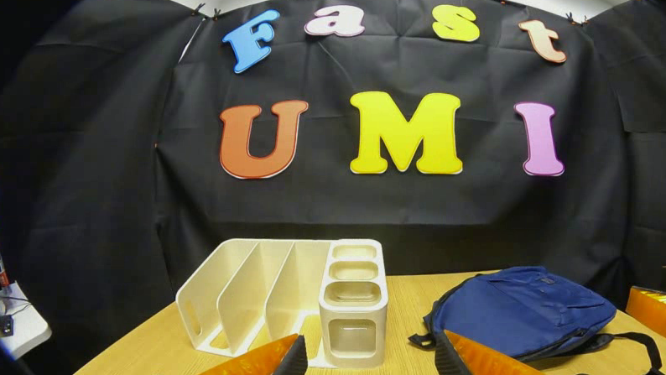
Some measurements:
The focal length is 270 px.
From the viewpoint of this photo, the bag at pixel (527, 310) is 0.363 m away.
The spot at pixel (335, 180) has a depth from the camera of 0.809 m.
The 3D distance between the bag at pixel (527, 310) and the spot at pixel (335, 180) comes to 0.642 m.
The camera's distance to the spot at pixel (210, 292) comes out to 0.452 m.
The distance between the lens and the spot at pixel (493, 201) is 0.747 m.
